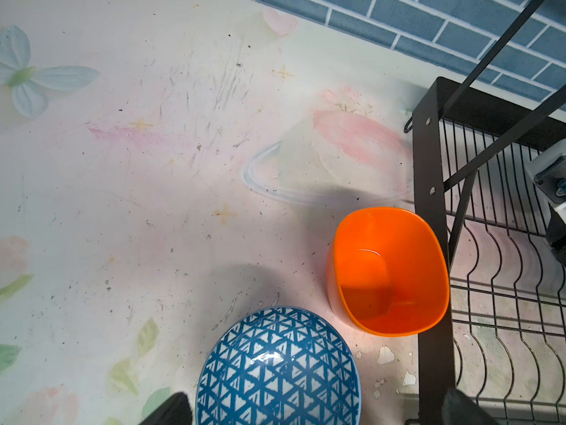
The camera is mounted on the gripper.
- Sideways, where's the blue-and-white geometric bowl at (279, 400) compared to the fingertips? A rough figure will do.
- Roughly 0.03 m left.
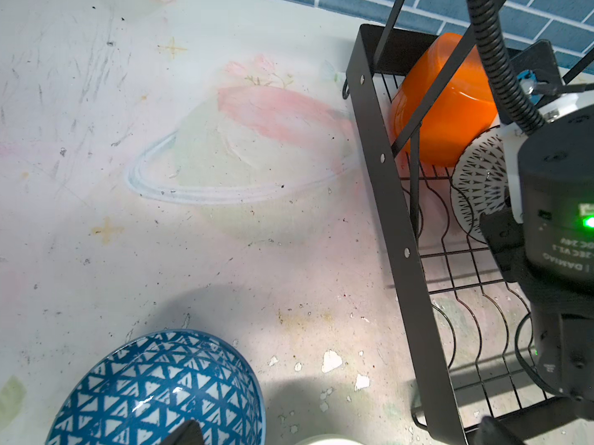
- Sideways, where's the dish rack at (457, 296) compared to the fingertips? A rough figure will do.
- Roughly 0.13 m right.
